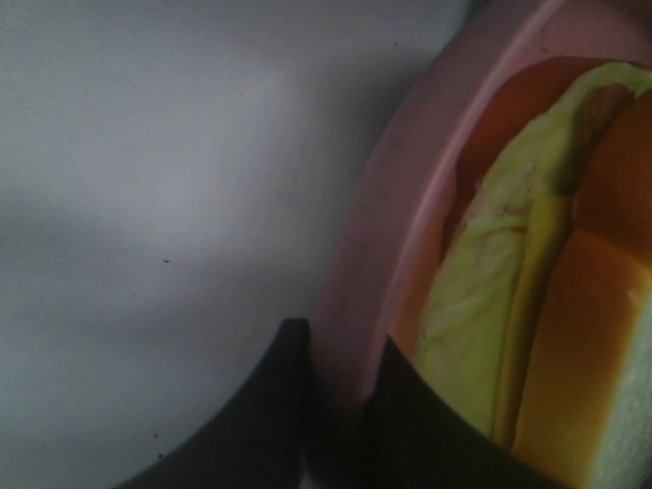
How long would a straight line from point column 173, row 191 to point column 87, row 77 be?
1: 3.4 inches 2: 2.4 inches 3: 1.7 inches

3

Determine whether point column 87, row 77 is positioned at a distance of less than 3 inches from the camera.
1: Yes 2: No

2

How far away from the viewer does point column 347, row 95 sit?
1: 31.2 inches 2: 7.8 inches 3: 15.6 inches

2

